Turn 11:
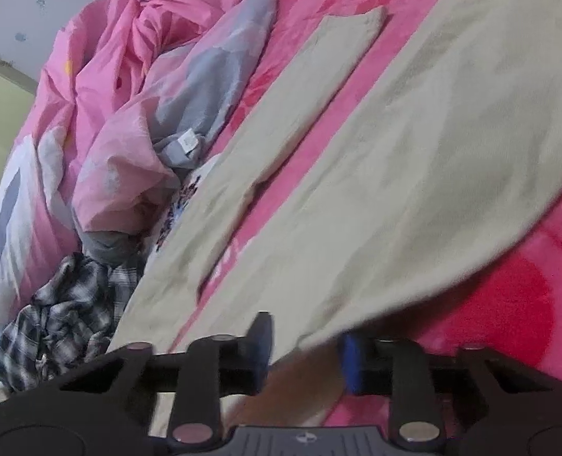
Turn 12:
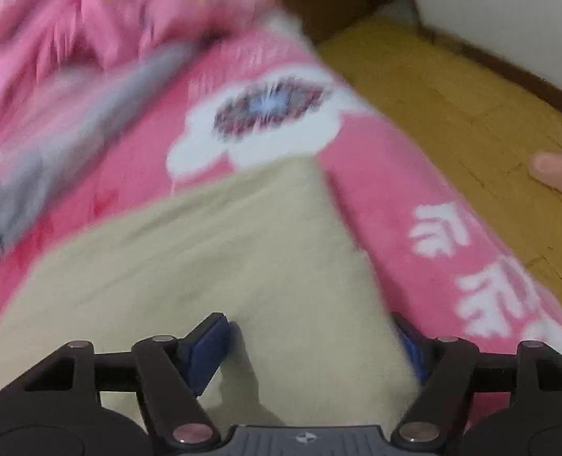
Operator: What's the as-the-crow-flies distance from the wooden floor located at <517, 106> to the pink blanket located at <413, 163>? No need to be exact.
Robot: approx. 1042 millimeters
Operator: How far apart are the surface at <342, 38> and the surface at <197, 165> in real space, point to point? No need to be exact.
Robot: approx. 1969 millimeters
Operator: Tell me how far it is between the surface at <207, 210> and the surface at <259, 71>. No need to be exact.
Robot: approx. 334 millimeters
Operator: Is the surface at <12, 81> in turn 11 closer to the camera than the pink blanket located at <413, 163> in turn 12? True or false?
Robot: false
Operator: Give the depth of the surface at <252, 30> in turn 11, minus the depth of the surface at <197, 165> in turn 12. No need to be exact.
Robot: 270 millimeters
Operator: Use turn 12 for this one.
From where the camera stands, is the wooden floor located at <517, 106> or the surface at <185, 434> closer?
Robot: the surface at <185, 434>
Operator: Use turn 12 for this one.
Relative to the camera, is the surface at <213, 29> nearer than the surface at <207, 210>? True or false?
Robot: false
